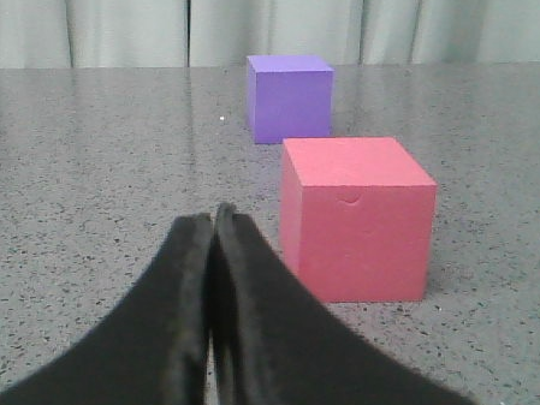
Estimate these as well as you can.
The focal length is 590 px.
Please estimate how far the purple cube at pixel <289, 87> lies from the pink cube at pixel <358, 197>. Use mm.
Around 206 mm
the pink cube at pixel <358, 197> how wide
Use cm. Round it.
Around 8 cm
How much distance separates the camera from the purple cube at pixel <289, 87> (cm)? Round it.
Around 46 cm
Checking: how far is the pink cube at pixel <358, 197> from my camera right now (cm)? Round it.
Around 26 cm
